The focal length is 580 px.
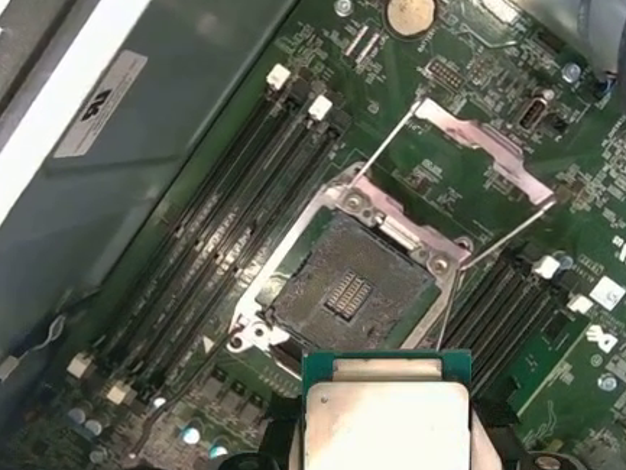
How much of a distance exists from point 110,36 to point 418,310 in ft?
0.63

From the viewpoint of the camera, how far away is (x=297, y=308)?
0.26 meters

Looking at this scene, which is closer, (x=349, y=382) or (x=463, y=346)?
(x=349, y=382)

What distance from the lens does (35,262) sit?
0.18 meters

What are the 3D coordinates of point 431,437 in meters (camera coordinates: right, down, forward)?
(0.031, 0.053, 0.150)

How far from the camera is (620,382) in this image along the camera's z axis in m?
0.26

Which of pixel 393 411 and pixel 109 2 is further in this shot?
pixel 393 411

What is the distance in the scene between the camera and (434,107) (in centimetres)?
19.4

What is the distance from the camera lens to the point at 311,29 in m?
0.24

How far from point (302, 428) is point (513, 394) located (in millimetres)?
125

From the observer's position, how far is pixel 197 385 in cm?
26.9

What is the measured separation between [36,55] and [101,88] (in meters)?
0.03

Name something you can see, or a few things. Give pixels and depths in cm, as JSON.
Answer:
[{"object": "open CPU socket", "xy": [353, 288], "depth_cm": 25.5}]

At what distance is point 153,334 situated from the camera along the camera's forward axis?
0.864ft

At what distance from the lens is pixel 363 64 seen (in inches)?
9.44

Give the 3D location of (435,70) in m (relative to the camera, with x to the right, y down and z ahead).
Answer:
(0.053, -0.071, 0.239)

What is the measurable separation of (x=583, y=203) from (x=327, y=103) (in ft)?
0.40

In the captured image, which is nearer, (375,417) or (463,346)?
(375,417)
